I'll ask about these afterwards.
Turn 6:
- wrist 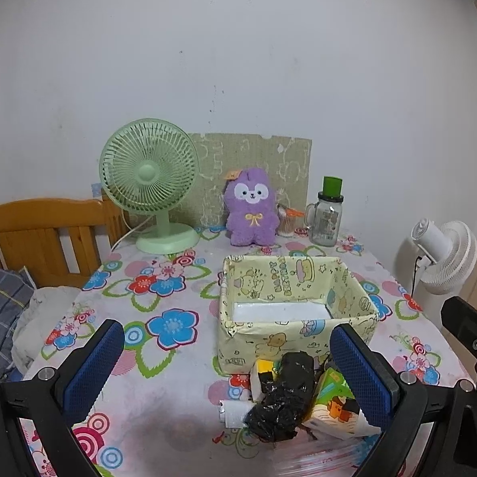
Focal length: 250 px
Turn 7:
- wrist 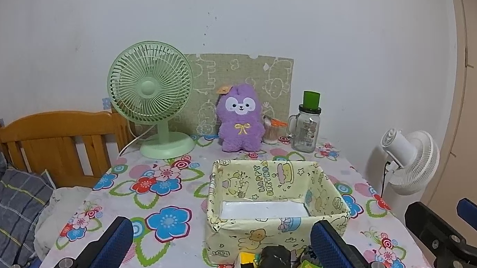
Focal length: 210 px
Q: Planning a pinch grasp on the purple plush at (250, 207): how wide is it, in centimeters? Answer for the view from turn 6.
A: 13.8 cm wide.
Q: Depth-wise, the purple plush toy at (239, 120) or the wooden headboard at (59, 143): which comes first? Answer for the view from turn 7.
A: That's the purple plush toy.
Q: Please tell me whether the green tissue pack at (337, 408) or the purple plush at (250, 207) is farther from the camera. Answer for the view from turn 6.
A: The purple plush sits farther back.
